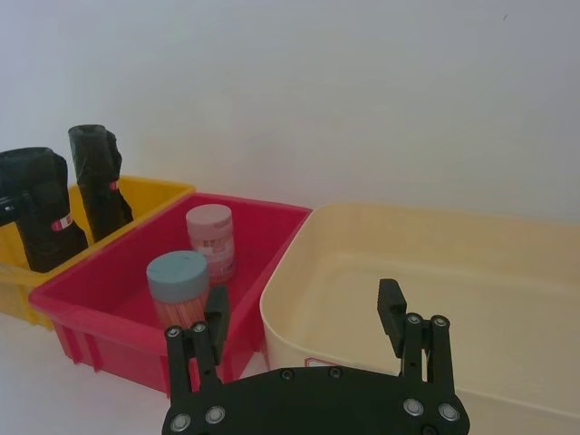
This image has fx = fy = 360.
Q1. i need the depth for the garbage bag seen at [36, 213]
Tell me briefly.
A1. Around 334 millimeters.

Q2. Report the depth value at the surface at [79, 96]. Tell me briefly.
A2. 592 millimeters, roughly.

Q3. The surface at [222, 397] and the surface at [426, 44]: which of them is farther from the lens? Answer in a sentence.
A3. That's the surface at [426, 44].

